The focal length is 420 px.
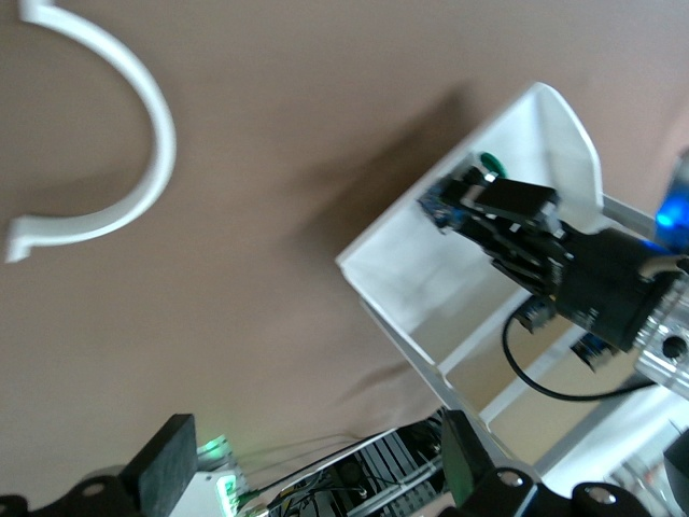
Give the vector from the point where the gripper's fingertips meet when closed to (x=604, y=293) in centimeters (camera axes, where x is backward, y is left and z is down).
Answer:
(-13.1, -19.3, -4.1)

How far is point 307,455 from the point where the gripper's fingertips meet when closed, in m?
0.668

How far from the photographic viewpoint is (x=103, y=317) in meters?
0.397

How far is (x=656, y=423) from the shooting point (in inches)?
15.18

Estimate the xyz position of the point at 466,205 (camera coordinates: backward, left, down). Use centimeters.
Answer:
(-36.0, -10.3, -5.0)

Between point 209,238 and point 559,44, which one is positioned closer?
point 209,238

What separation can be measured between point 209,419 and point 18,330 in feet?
0.894

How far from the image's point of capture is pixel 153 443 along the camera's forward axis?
0.416 feet

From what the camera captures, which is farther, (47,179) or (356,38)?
(356,38)

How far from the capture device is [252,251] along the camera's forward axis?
1.435 ft

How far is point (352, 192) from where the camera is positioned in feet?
1.497

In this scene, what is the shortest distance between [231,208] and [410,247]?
0.617ft

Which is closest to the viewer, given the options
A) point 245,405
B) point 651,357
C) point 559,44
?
point 651,357

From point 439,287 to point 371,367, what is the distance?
0.258 metres

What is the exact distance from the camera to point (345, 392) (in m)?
0.698

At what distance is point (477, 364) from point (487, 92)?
0.302 m

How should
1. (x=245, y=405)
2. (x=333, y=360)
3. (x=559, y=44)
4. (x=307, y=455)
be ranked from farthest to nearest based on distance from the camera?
(x=307, y=455) → (x=333, y=360) → (x=245, y=405) → (x=559, y=44)

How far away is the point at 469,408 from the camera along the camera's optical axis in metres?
0.427

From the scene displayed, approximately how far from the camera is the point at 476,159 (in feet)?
1.304

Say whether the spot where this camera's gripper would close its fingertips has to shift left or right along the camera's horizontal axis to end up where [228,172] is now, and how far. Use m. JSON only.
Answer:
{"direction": "left", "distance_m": 0.097}

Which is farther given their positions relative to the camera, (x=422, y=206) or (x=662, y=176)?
(x=662, y=176)

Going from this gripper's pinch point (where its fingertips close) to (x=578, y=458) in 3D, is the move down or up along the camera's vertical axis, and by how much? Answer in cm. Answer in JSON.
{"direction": "down", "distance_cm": 10.8}

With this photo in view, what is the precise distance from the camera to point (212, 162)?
36.1cm

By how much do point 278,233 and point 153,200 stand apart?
0.440 feet

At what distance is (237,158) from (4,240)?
0.621 ft

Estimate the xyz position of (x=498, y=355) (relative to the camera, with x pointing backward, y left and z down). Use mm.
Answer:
(-447, -163, 99)

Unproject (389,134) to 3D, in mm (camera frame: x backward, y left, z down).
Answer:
(-435, -43, -135)
